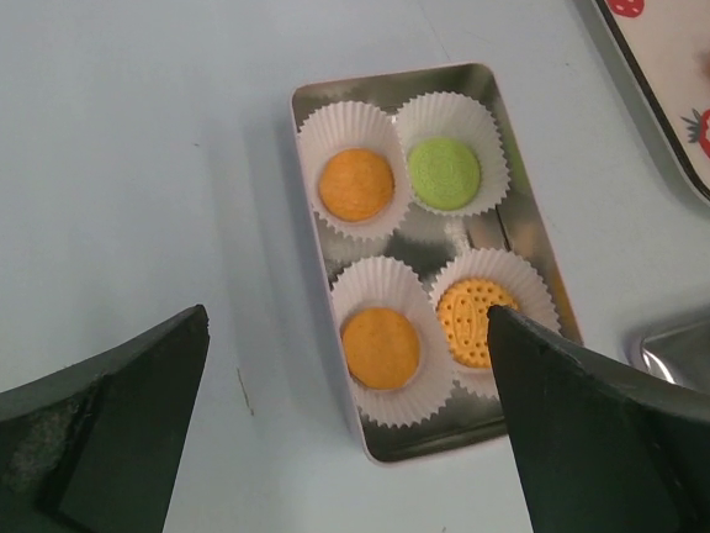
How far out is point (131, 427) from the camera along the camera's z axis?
3.86 inches

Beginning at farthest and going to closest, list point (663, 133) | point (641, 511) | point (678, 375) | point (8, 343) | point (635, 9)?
point (635, 9) → point (663, 133) → point (678, 375) → point (8, 343) → point (641, 511)

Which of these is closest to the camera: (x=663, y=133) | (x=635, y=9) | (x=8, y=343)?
(x=8, y=343)

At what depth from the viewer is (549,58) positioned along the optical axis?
325 millimetres

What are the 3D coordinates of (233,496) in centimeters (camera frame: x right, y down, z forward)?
(-6.1, 11.5, 23.9)

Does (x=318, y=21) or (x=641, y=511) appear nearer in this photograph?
(x=641, y=511)

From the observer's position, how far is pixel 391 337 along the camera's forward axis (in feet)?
0.847

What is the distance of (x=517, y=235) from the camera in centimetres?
26.1

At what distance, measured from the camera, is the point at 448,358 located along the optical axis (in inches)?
9.42

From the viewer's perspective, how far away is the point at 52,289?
0.254 metres

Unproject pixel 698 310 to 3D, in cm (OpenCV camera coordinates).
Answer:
(20.8, 2.6, 29.0)

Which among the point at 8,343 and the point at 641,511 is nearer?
the point at 641,511

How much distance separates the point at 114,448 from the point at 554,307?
8.51 inches

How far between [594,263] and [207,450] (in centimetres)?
24.4

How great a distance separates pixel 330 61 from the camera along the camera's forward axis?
12.04 inches

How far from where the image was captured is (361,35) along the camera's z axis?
1.028 feet

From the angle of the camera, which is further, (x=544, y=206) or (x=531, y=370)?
(x=544, y=206)

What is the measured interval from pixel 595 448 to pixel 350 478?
18.5cm

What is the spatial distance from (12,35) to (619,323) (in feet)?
1.322

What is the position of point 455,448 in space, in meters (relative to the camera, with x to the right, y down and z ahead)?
(0.044, 0.080, 0.212)

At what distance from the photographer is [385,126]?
0.268 m

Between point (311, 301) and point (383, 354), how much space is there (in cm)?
4.9

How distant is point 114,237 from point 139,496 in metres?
0.195
